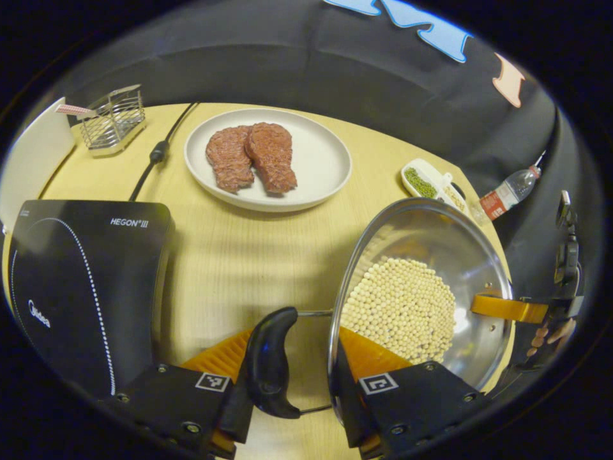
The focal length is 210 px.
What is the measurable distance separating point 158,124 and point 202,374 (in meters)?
0.373

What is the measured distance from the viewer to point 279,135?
23.4cm

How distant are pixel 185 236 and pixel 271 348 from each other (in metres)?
0.138

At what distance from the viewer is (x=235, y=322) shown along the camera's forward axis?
0.143 metres

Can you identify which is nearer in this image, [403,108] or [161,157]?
[161,157]

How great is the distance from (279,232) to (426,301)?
0.640 ft

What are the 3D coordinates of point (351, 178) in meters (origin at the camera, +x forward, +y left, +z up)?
(0.288, -0.067, 0.086)

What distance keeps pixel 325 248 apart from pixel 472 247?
19.6cm

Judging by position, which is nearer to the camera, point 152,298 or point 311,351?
point 152,298

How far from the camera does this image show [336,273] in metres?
0.199

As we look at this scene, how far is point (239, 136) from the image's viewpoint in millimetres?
222

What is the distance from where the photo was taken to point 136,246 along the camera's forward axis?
101 mm

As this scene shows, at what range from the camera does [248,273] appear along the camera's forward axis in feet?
0.560

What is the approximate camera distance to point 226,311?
145mm

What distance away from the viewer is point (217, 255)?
16.8 cm

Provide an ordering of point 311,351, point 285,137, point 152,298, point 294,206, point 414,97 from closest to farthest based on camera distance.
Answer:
point 152,298 < point 311,351 < point 294,206 < point 285,137 < point 414,97

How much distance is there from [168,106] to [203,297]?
15.84 inches

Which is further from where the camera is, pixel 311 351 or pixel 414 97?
pixel 414 97

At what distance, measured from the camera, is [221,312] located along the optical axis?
14.4 centimetres

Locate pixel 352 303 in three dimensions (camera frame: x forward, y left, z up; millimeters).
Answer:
(175, -43, -77)

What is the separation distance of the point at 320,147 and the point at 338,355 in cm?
29.3

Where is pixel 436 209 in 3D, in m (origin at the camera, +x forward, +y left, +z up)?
(0.189, -0.142, 0.025)

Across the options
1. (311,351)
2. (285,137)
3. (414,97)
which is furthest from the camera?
(414,97)
